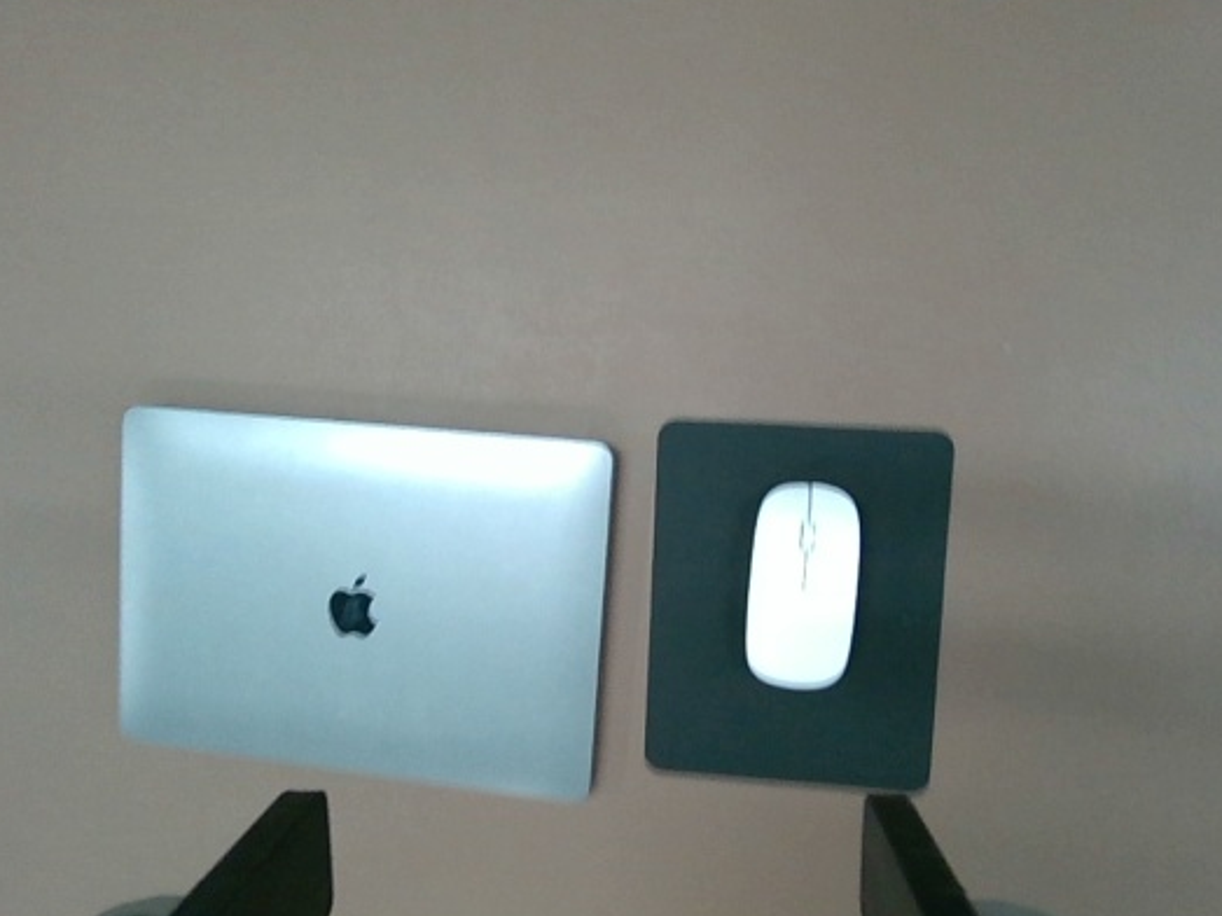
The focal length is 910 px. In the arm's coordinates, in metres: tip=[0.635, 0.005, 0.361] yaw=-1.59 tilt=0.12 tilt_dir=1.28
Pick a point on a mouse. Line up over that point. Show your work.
Mouse: at (809, 533)
Where the gripper would land: (711, 571)
Offset right in the picture ≈ 0.056 m
Offset up in the picture ≈ 0.022 m
Picture right, in the arm's axes = (cos(yaw), sin(yaw)) = (cos(-1.59), sin(-1.59)) = (-0.019, -1.000)
Picture up, in the arm's axes = (-sin(yaw), cos(yaw)) = (1.000, -0.019)
Move = offset right × picture right + offset up × picture up = 0.056 × (-0.019, -1.000) + 0.022 × (1.000, -0.019) = (0.021, -0.056) m
Target = tip + move = (0.635, 0.005) + (0.021, -0.056) = (0.656, -0.051) m
Distance to move = √(0.021² + (-0.056)²) = 0.060 m
Lined up before the move (within 0.02 m)? 0.060 ≥ 0.02, so no
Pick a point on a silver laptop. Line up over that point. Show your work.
Silver laptop: at (356, 594)
Where the gripper would land: (711, 571)
Offset right in the picture ≈ -0.213 m
Offset up in the picture ≈ -0.013 m
Picture right, in the arm's axes = (cos(yaw), sin(yaw)) = (cos(-1.59), sin(-1.59)) = (-0.019, -1.000)
Picture up, in the arm's axes = (-sin(yaw), cos(yaw)) = (1.000, -0.019)
Move = offset right × picture right + offset up × picture up = -0.213 × (-0.019, -1.000) + (-0.013) × (1.000, -0.019) = (-0.009, 0.213) m
Target = tip + move = (0.635, 0.005) + (-0.009, 0.213) = (0.626, 0.218) m
Distance to move = √((-0.009)² + 0.213²) = 0.213 m
Lined up before the move (within 0.02 m)? 0.213 ≥ 0.02, so no
